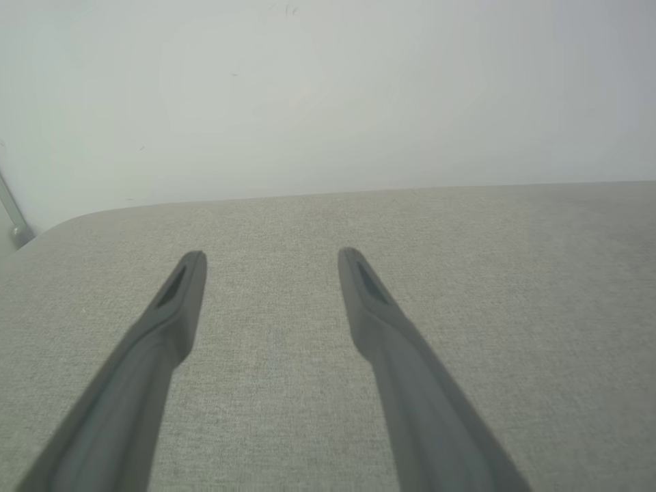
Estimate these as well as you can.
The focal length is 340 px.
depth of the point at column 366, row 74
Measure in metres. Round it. About 0.58 metres.
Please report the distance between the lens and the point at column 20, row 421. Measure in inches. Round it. Looks like 8 inches.
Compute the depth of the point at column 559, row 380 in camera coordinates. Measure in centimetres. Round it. Depth: 23 centimetres.
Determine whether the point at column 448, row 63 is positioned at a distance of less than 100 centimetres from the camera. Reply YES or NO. YES
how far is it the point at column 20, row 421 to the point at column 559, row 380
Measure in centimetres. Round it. Looks like 36 centimetres.
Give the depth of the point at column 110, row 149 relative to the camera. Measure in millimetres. Somewhere near 626 millimetres.
